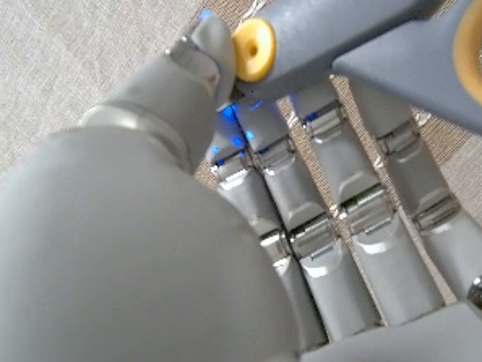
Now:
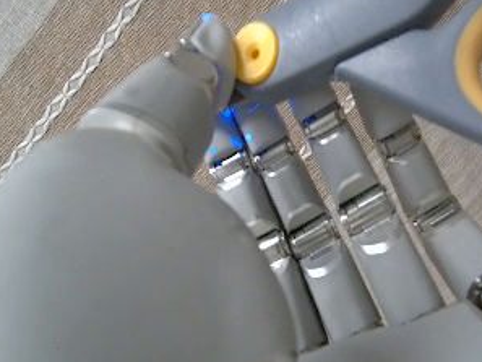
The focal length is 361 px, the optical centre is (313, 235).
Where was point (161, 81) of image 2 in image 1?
moved
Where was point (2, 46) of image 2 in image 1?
[178, 16]
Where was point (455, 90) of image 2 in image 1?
moved
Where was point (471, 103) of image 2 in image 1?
moved
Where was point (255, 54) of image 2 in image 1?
moved
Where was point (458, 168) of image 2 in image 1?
out of view
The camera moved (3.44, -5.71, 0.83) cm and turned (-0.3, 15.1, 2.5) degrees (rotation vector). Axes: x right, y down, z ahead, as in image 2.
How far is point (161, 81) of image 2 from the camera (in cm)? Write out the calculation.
Same point in image 1: it moved, so can't triangulate
Depth ≈ 8.4 cm
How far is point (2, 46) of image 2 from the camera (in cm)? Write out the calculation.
Same point in image 1: (178, 16)
Lens distortion: small, but non-square pixels can throw off triangulation
Depth ≈ 35.9 cm
